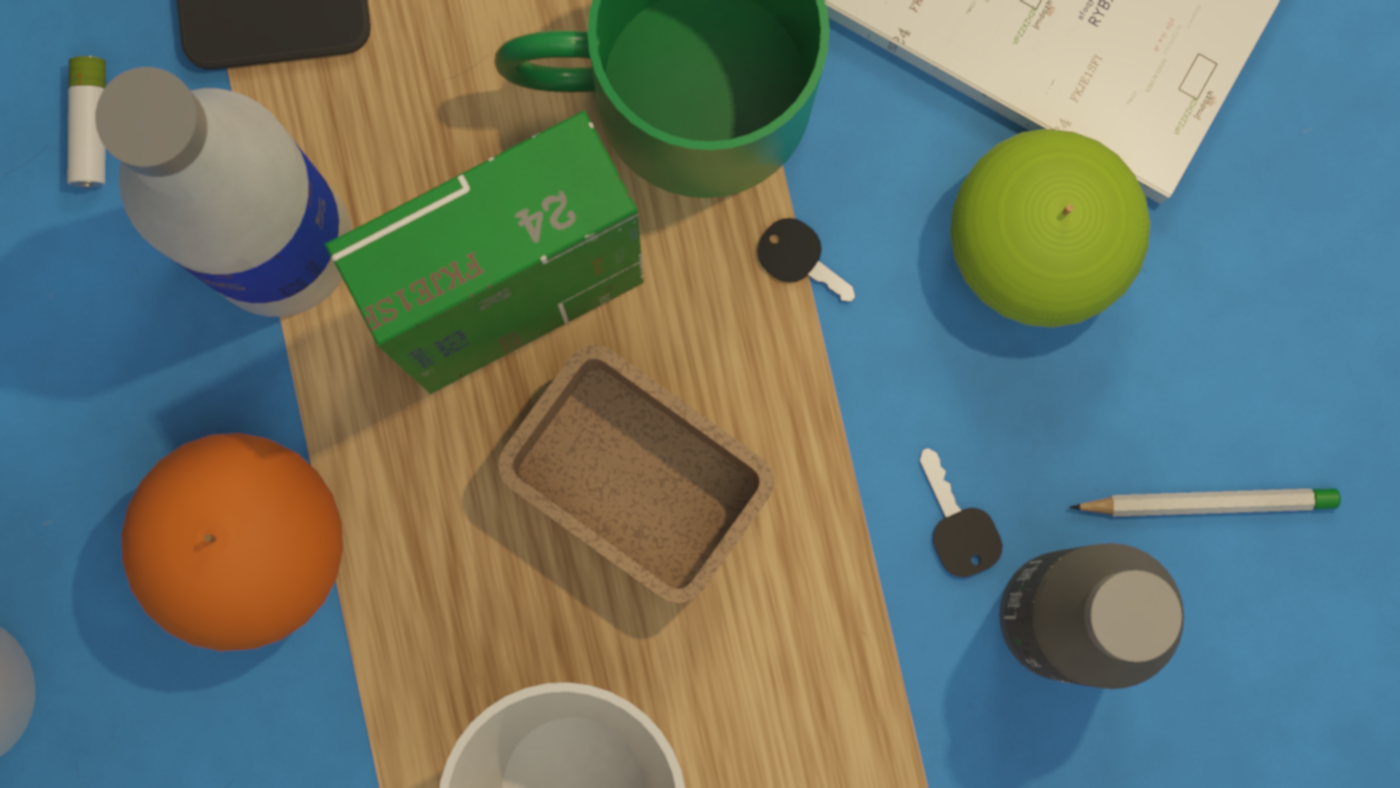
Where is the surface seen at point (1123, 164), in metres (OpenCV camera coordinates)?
(0.160, -0.086, 0.869)

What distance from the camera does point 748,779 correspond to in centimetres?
89.6

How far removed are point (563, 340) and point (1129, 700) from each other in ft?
0.863

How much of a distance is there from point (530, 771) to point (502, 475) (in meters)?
0.119

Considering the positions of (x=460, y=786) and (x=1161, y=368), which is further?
(x=1161, y=368)

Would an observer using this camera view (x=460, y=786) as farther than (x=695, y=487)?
No

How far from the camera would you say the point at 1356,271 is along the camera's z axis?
91.9cm

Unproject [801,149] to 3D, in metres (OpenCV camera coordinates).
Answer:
(0.041, -0.098, 0.921)

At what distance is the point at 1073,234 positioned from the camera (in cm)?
84.9

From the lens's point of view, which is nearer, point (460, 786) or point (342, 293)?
point (460, 786)

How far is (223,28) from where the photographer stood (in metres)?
0.913

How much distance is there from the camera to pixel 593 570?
90.3 centimetres

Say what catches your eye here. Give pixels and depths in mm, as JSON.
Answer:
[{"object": "bottle", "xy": [222, 191], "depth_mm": 739}, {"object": "tray", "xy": [636, 473], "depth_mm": 904}]

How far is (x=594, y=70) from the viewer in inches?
32.49

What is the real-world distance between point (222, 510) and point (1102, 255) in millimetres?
335

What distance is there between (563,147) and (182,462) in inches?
7.93

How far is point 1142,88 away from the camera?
0.907 metres

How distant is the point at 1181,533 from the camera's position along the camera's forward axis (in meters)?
0.908
